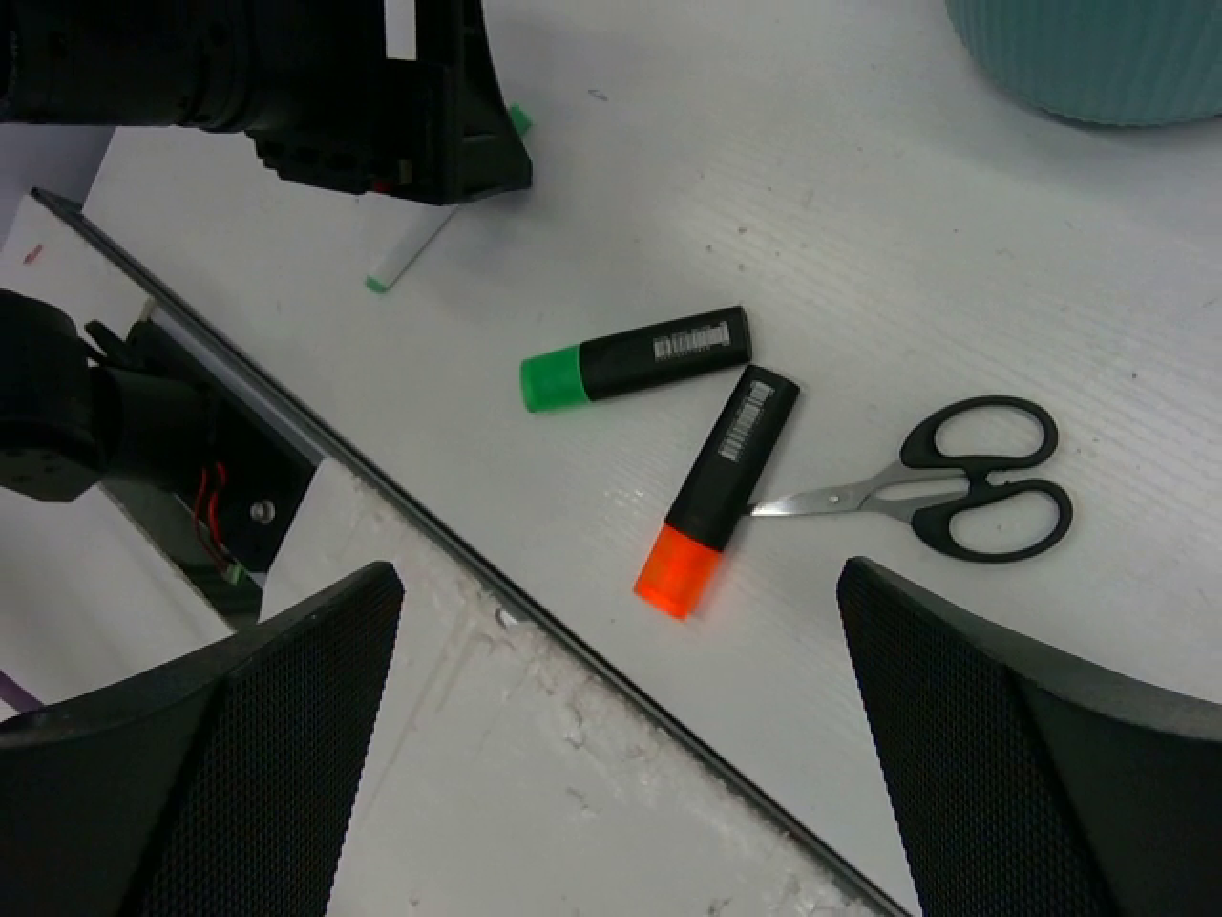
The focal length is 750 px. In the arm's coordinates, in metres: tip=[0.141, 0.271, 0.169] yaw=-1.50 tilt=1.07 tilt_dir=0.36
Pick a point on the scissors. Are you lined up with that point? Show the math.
Scissors: pixel (923, 463)
Spot straight below the gripper: (816, 558)
Error right in the image ≈ 0.041 m
Error up in the image ≈ 0.035 m
Image right, in the arm's axes = (cos(yaw), sin(yaw)) = (cos(-1.50), sin(-1.50)) = (0.071, -0.997)
Image up, in the arm's axes = (-sin(yaw), cos(yaw)) = (0.997, 0.071)
Move = error right * image right + error up * image up = 0.041 * (0.071, -0.997) + 0.035 * (0.997, 0.071) = (0.038, -0.038) m
Goal = tip + move = (0.141, 0.271) + (0.038, -0.038) = (0.179, 0.233) m
Distance to move = sqrt(0.038^2 + (-0.038)^2) = 0.054 m
Lined up (within 0.02 m)? 0.054 >= 0.02, so no
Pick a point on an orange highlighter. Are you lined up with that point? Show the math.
Orange highlighter: pixel (711, 505)
Spot straight below the gripper: (816, 558)
Error right in the image ≈ -0.038 m
Error up in the image ≈ 0.022 m
Image right, in the arm's axes = (cos(yaw), sin(yaw)) = (cos(-1.50), sin(-1.50)) = (0.071, -0.997)
Image up, in the arm's axes = (-sin(yaw), cos(yaw)) = (0.997, 0.071)
Move = error right * image right + error up * image up = -0.038 * (0.071, -0.997) + 0.022 * (0.997, 0.071) = (0.019, 0.039) m
Goal = tip + move = (0.141, 0.271) + (0.019, 0.039) = (0.160, 0.310) m
Distance to move = sqrt(0.019^2 + 0.039^2) = 0.043 m
Lined up (within 0.02 m)? 0.043 >= 0.02, so no
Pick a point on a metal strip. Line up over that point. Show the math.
Metal strip: pixel (210, 339)
Spot straight below the gripper: (816, 558)
Error right in the image ≈ -0.369 m
Error up in the image ≈ 0.136 m
Image right, in the arm's axes = (cos(yaw), sin(yaw)) = (cos(-1.50), sin(-1.50)) = (0.071, -0.997)
Image up, in the arm's axes = (-sin(yaw), cos(yaw)) = (0.997, 0.071)
Move = error right * image right + error up * image up = -0.369 * (0.071, -0.997) + 0.136 * (0.997, 0.071) = (0.109, 0.378) m
Goal = tip + move = (0.141, 0.271) + (0.109, 0.378) = (0.250, 0.649) m
Distance to move = sqrt(0.109^2 + 0.378^2) = 0.393 m
Lined up to begin with (within 0.02 m)? 0.393 >= 0.02, so no
